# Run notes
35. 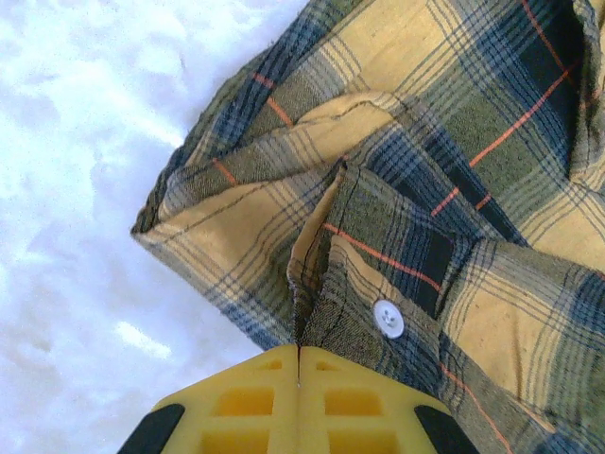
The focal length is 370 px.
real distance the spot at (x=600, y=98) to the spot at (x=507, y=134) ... 38 mm.
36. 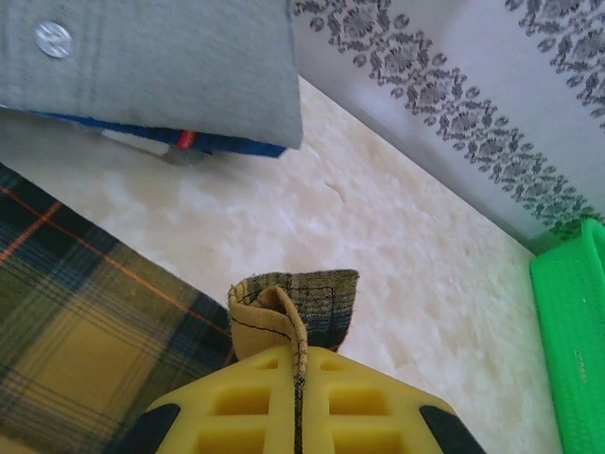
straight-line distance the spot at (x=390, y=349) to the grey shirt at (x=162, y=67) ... 292 mm.
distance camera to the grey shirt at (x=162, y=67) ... 168 mm.
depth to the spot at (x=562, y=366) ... 489 mm.
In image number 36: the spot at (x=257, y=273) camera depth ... 282 mm.
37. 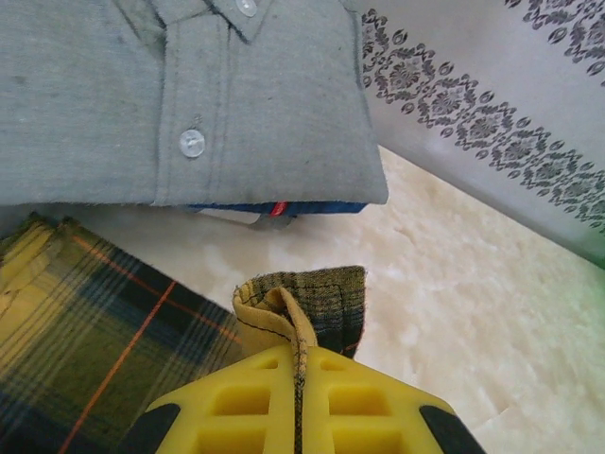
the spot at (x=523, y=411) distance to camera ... 333 mm.
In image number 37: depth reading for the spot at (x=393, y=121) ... 428 mm.
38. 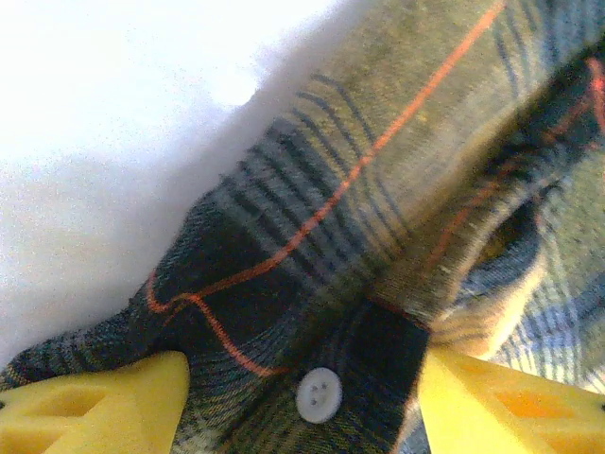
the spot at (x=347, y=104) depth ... 74 mm.
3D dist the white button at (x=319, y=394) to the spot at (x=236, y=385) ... 19 mm.
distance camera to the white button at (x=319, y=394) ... 83 mm.
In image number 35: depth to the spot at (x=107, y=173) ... 150 mm.
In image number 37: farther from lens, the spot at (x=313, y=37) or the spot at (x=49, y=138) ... The spot at (x=313, y=37).
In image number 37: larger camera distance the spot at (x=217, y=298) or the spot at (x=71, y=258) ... The spot at (x=217, y=298).
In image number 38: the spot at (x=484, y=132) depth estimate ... 84 mm.
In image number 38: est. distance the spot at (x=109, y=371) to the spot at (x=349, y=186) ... 63 mm.
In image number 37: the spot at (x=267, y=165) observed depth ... 187 mm.
